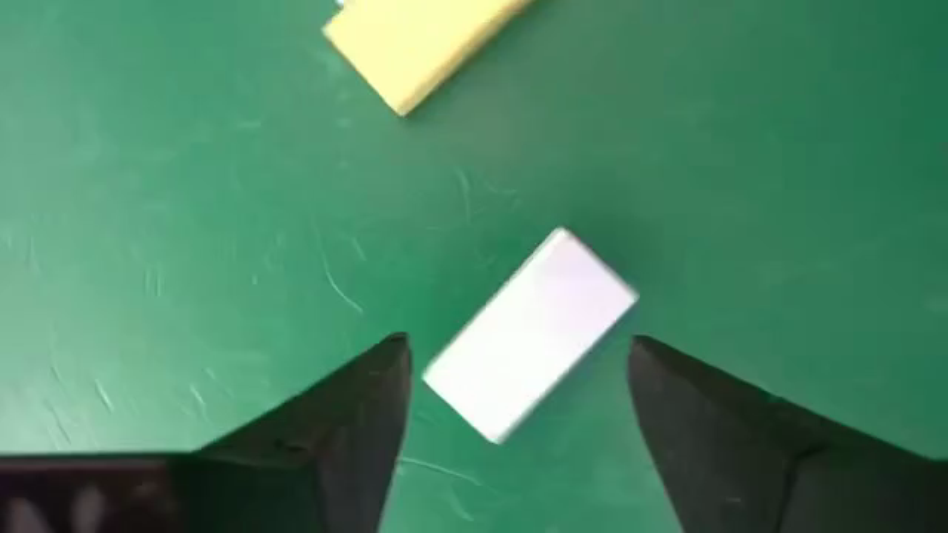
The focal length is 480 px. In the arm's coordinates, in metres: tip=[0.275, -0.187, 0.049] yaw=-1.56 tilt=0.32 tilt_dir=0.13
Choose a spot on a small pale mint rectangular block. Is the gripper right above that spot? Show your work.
Small pale mint rectangular block: pixel (529, 333)
Spot straight below the gripper: (517, 334)
Gap right in the picture ~ 0.004 m
Gap up in the picture ~ 0.000 m
Picture right, in the arm's axes = (cos(yaw), sin(yaw)) = (cos(-1.56), sin(-1.56)) = (0.011, -1.000)
Picture up, in the arm's axes = (-sin(yaw), cos(yaw)) = (1.000, 0.011)
Move = gap right * picture right + gap up * picture up = 0.004 * (0.011, -1.000) + 0.000 * (1.000, 0.011) = (0.000, -0.004) m
New position = tip + move = (0.275, -0.187) + (0.000, -0.004) = (0.275, -0.191) m
Distance to move = sqrt(0.000**2 + (-0.004)**2) = 0.004 m
Lined up (within 0.02 m)? 0.004 < 0.02, so yes
